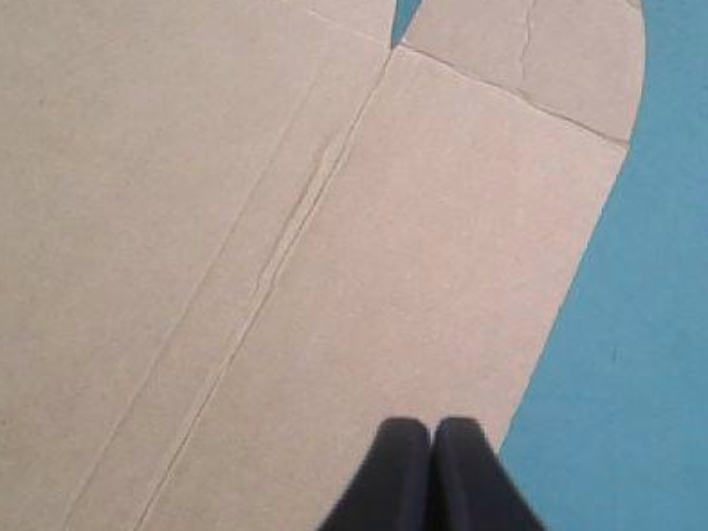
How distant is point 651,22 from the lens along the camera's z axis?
352mm

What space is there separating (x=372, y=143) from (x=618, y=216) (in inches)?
3.83

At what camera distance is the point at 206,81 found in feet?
1.124

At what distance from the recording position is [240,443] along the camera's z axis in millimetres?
306

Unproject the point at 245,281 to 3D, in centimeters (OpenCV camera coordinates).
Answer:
(-3.8, 0.6, 32.1)

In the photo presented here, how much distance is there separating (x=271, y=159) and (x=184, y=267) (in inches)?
2.01

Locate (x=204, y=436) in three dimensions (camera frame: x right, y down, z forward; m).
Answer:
(-0.050, 0.058, 0.307)

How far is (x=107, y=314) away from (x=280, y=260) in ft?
0.203

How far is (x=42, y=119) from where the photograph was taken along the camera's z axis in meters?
0.338

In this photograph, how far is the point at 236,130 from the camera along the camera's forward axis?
13.28 inches

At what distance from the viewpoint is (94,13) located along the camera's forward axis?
0.350 meters

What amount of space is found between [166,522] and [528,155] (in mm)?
183

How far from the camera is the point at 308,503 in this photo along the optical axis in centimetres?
30.1

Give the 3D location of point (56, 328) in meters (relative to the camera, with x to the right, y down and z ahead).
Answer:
(-0.102, 0.022, 0.317)

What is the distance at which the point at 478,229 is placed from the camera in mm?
327

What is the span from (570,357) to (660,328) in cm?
3.5

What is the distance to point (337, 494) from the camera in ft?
0.989

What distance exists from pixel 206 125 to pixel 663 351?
0.188 m
